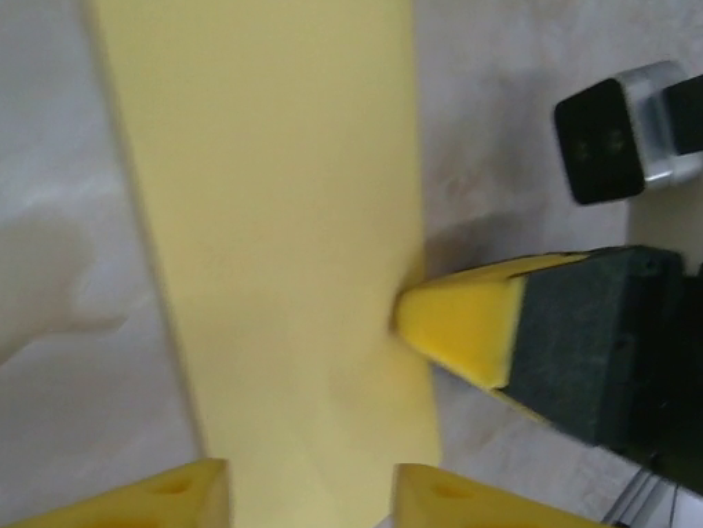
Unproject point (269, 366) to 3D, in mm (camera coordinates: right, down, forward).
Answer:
(-23, 28, 149)

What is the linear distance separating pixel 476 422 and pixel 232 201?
16.7 centimetres

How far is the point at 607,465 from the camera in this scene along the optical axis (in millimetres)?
421

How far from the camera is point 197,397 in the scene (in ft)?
0.43

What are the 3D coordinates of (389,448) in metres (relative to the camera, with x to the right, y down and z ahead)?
(0.014, 0.068, 0.198)

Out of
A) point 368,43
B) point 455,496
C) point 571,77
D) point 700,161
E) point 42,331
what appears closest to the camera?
point 455,496

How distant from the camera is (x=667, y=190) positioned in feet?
0.64

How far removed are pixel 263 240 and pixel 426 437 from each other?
120mm

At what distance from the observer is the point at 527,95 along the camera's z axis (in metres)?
0.24

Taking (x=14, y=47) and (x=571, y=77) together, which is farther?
(x=571, y=77)

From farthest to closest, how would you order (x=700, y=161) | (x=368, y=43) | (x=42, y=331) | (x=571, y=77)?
(x=571, y=77)
(x=700, y=161)
(x=368, y=43)
(x=42, y=331)

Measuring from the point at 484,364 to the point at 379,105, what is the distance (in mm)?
84

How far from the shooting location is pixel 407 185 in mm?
184

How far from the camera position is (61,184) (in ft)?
0.33

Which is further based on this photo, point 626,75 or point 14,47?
point 626,75

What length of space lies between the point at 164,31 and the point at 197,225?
0.138ft

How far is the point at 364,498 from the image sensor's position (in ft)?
0.63

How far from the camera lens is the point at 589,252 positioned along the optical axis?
181mm

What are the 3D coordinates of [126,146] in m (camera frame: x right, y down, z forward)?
(-0.047, -0.024, 0.110)

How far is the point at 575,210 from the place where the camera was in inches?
11.65

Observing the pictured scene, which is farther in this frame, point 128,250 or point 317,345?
point 317,345

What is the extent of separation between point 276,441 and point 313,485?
26 millimetres

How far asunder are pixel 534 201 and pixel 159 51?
19.1cm
